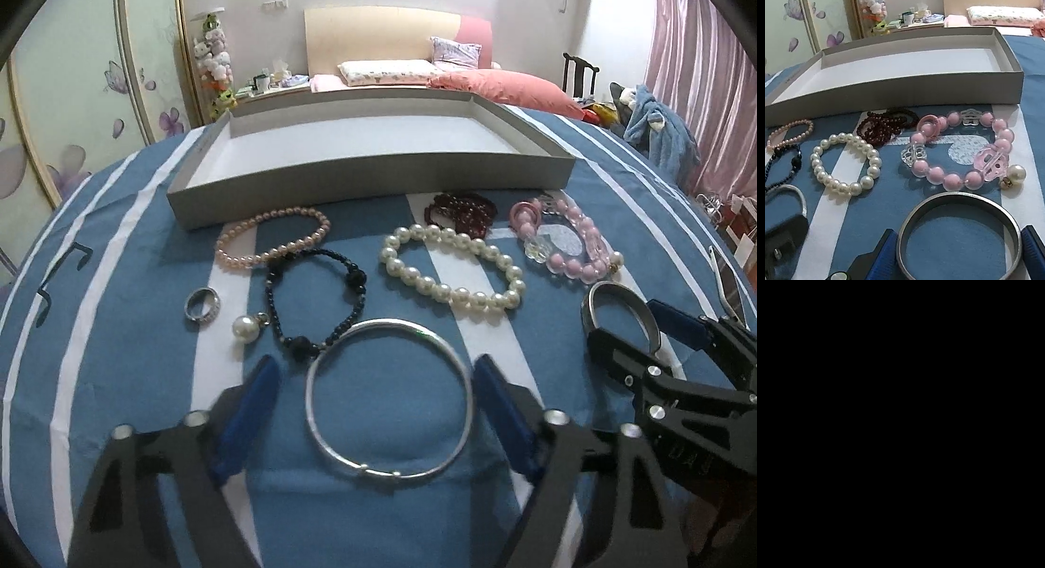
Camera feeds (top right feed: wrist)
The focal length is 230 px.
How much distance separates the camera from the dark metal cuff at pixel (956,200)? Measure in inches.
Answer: 5.2 inches.
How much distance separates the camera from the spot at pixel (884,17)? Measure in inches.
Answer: 79.7 inches.
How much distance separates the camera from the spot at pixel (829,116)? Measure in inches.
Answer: 10.0 inches.
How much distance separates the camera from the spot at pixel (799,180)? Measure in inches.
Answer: 7.3 inches.
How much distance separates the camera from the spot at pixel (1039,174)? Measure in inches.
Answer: 5.3 inches.
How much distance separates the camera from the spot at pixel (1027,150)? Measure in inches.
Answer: 6.0 inches.
